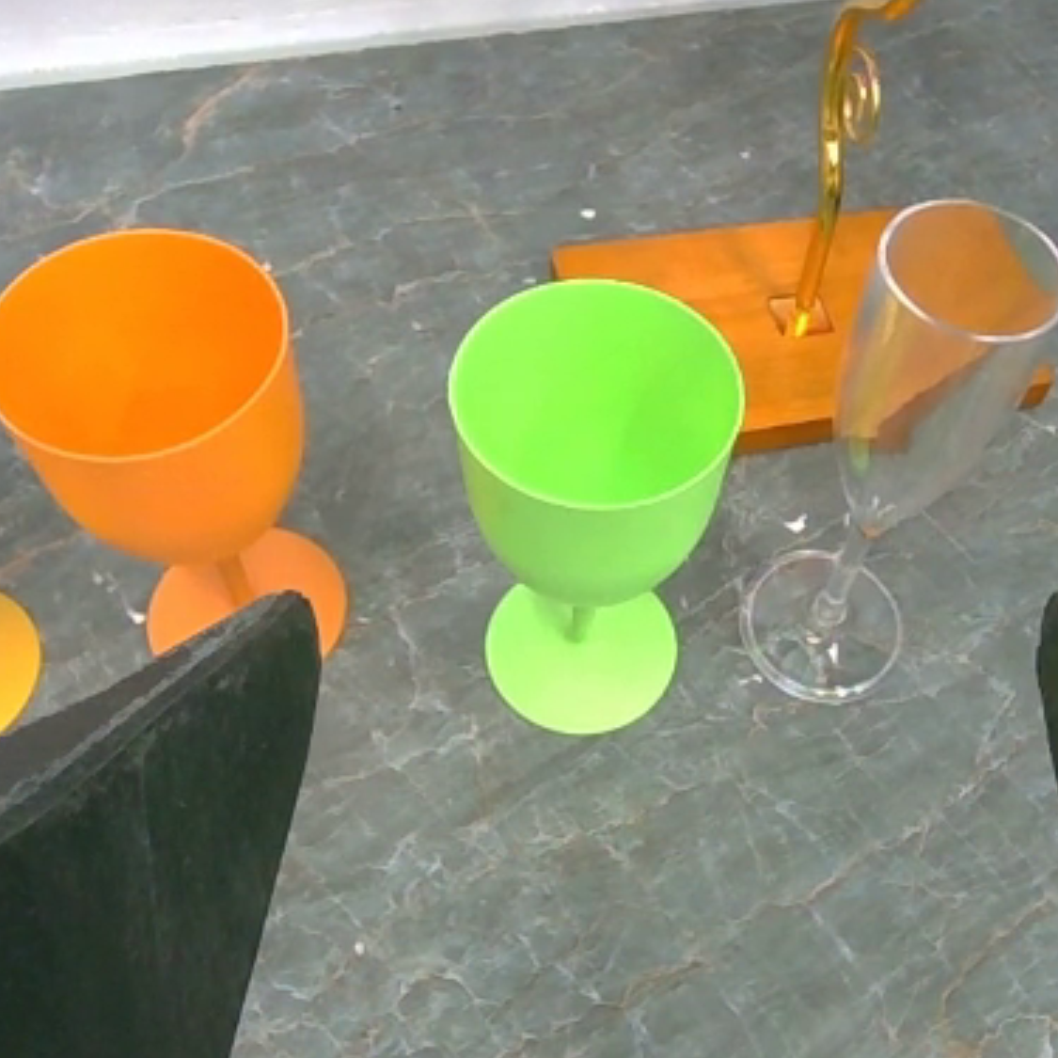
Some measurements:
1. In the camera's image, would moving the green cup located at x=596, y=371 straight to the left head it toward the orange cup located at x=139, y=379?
yes
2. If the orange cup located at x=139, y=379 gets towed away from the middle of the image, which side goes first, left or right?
left
